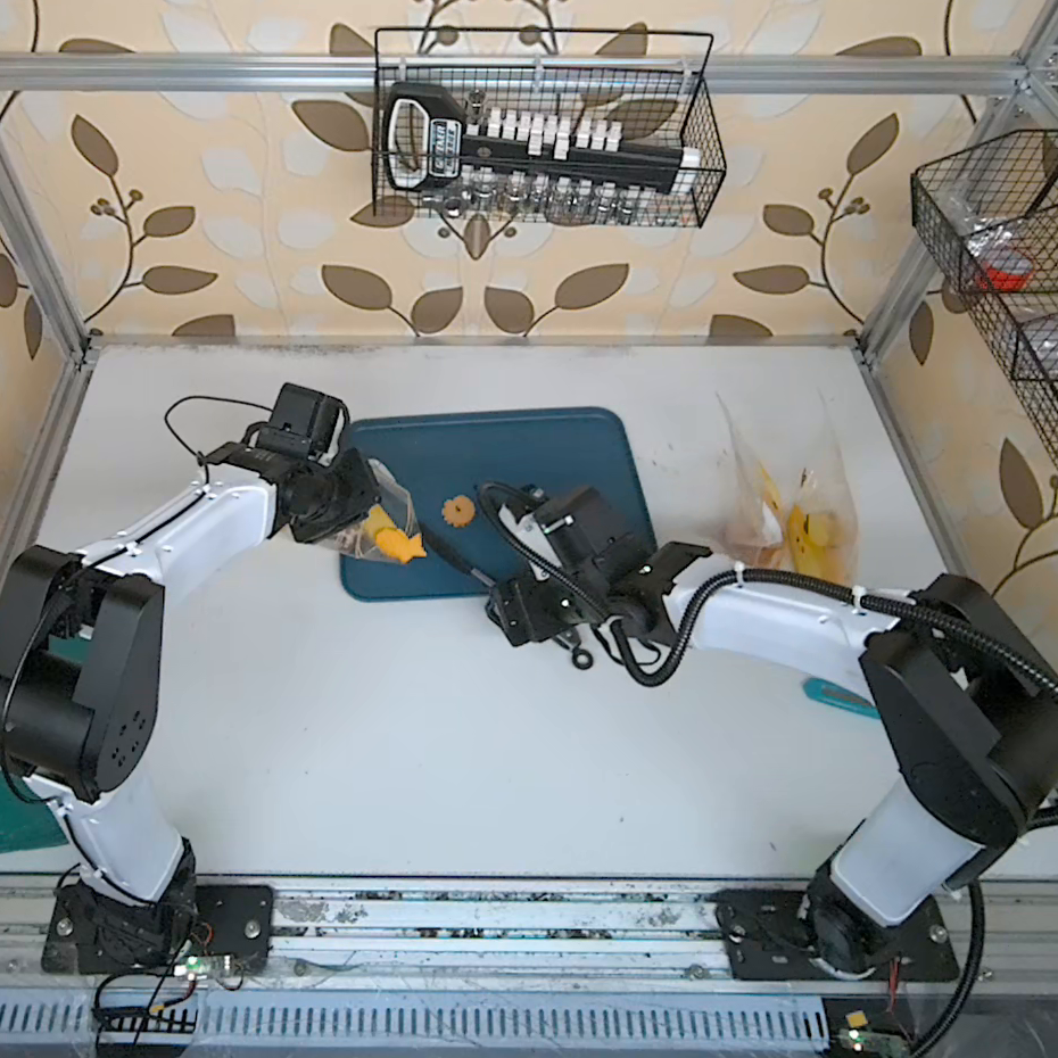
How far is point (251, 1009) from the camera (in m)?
0.720
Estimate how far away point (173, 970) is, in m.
0.718
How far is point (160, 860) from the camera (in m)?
0.640
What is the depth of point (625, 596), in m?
0.674
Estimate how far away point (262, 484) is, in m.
0.655
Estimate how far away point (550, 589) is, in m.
0.811
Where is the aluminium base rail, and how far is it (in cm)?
(600, 944), 75.2 cm
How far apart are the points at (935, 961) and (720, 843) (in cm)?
19.1
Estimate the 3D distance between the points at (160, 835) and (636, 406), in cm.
79.8
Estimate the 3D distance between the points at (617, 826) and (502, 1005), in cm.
19.0
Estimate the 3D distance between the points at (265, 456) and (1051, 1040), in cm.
82.3
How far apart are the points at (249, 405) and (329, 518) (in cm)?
14.2
